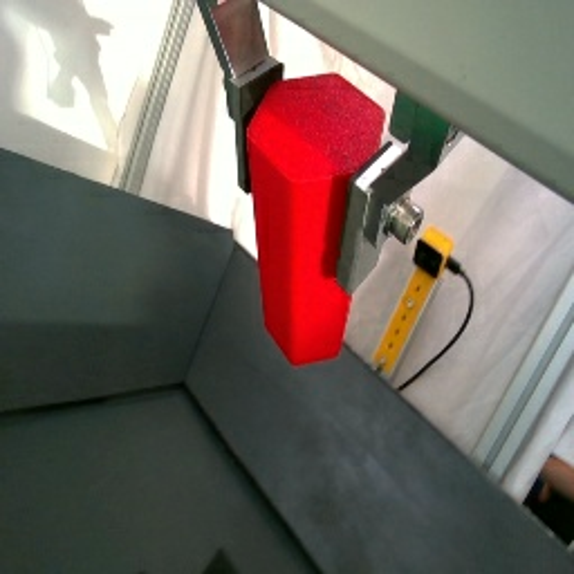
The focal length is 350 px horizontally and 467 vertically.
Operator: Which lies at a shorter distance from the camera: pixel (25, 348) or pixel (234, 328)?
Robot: pixel (25, 348)
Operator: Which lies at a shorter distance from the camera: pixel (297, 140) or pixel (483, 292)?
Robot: pixel (297, 140)
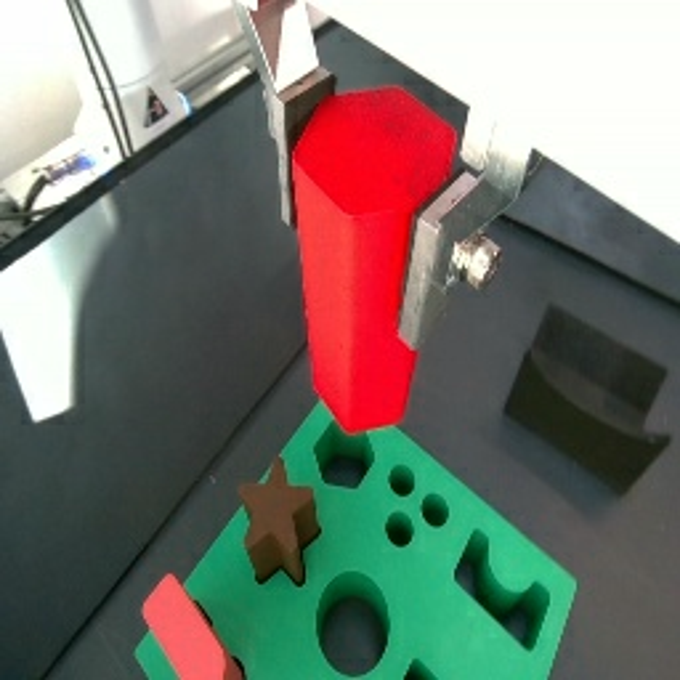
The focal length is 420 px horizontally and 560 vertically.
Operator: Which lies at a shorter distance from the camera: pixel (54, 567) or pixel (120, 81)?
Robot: pixel (54, 567)
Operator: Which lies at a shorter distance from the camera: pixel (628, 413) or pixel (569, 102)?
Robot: pixel (569, 102)
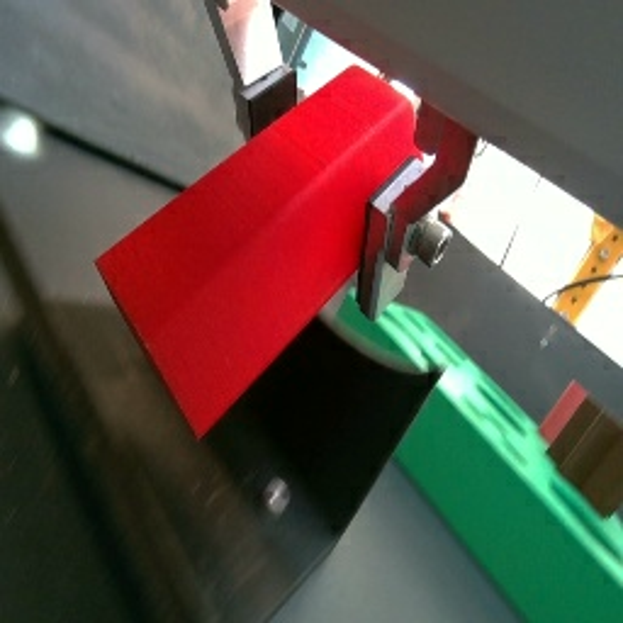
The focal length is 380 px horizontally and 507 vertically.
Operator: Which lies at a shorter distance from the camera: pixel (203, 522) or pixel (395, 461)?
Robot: pixel (203, 522)
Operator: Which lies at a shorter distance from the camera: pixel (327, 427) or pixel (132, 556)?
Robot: pixel (132, 556)
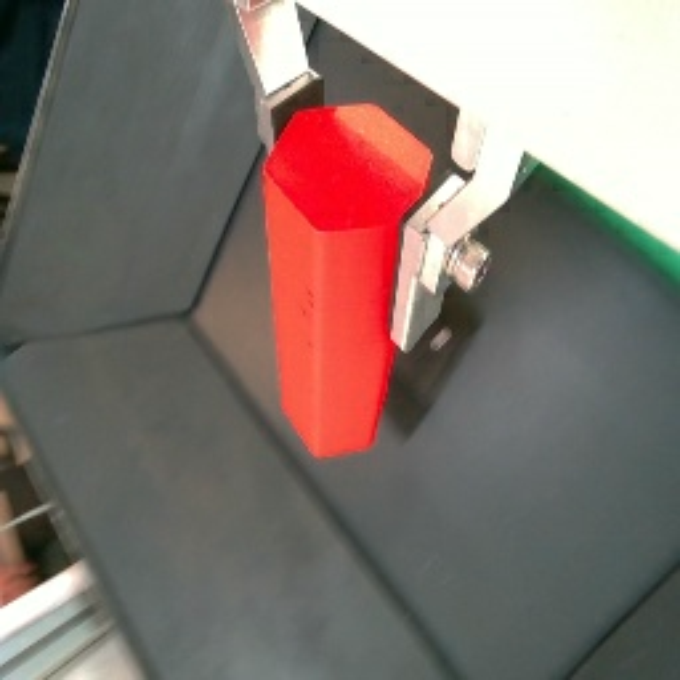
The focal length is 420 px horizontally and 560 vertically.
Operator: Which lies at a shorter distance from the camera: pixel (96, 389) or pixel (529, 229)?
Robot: pixel (529, 229)
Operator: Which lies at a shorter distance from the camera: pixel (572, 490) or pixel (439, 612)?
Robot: pixel (572, 490)
